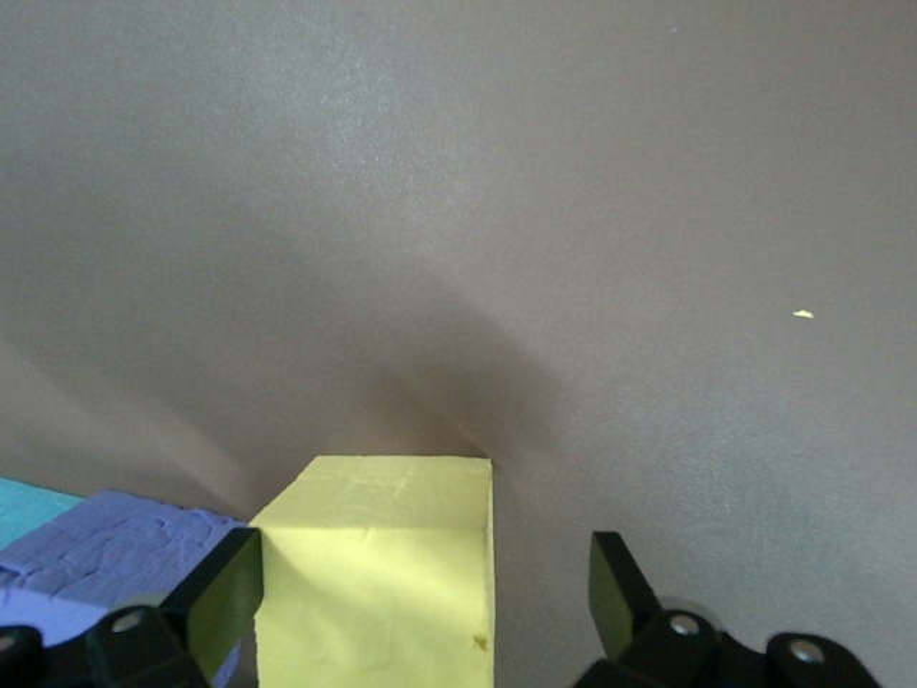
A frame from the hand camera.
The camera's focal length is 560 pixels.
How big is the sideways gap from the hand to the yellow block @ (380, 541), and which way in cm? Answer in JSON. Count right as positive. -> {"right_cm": -1.0}
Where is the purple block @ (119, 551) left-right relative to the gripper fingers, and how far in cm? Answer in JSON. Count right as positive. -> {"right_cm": -9.6}
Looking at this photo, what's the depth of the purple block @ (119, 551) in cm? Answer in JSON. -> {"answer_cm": 17.1}
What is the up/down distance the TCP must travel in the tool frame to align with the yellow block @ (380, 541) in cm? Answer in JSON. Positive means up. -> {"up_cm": 1.6}
